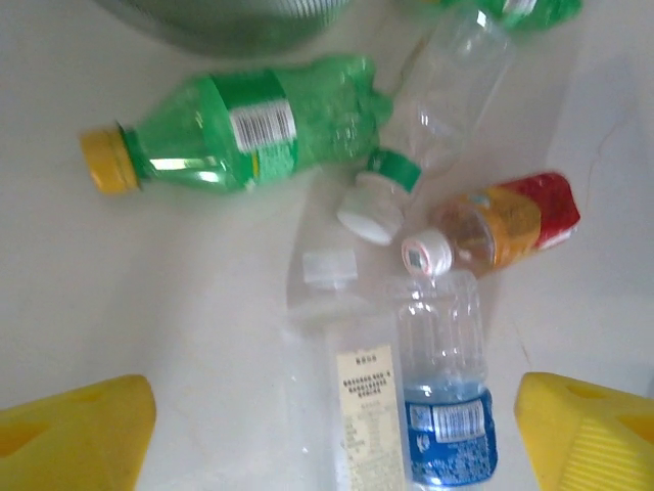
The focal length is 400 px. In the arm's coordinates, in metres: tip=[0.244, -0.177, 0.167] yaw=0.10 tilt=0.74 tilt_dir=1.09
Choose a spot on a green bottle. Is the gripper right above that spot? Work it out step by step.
Green bottle: at (232, 132)
Going straight down, the gripper lands at: (216, 343)
Gap right in the picture ≈ -0.007 m (measured in the arm's xy plane; from this camera angle, the point appears right of the landing spot)
Gap up in the picture ≈ 0.099 m
Picture right, in the arm's axes = (cos(yaw), sin(yaw)) = (cos(0.10), sin(0.10)) = (0.995, 0.100)
Picture up, in the arm's axes = (-sin(yaw), cos(yaw)) = (-0.100, 0.995)
Move = gap right × picture right + gap up × picture up = -0.007 × (0.995, 0.100) + 0.099 × (-0.100, 0.995) = (-0.017, 0.098) m
New position = tip + move = (0.244, -0.177) + (-0.017, 0.098) = (0.227, -0.079) m
Distance to move = √((-0.017)² + 0.098²) = 0.099 m
Lined up (within 0.02 m)? 0.099 ≥ 0.02, so no
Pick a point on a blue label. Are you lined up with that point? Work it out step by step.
Blue label: at (453, 444)
Going straight down, the gripper lands at: (216, 343)
Gap right in the picture ≈ 0.117 m
Gap up in the picture ≈ -0.055 m
Picture right, in the arm's axes = (cos(yaw), sin(yaw)) = (cos(0.10), sin(0.10)) = (0.995, 0.100)
Picture up, in the arm's axes = (-sin(yaw), cos(yaw)) = (-0.100, 0.995)
Move = gap right × picture right + gap up × picture up = 0.117 × (0.995, 0.100) + (-0.055) × (-0.100, 0.995) = (0.122, -0.043) m
New position = tip + move = (0.244, -0.177) + (0.122, -0.043) = (0.366, -0.220) m
Distance to move = √(0.122² + (-0.043)²) = 0.129 m
Lined up (within 0.02 m)? 0.129 ≥ 0.02, so no
